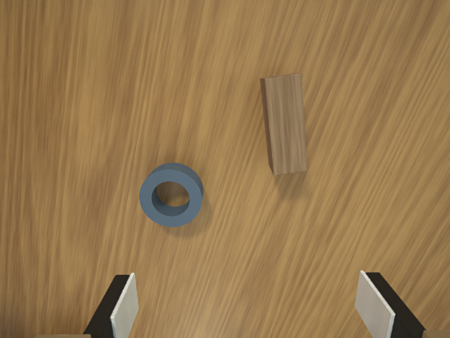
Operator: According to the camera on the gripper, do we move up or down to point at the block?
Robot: up
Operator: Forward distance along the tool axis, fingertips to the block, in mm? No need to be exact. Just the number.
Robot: 96
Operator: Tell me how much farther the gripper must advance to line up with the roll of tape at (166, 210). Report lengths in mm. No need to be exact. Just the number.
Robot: 118
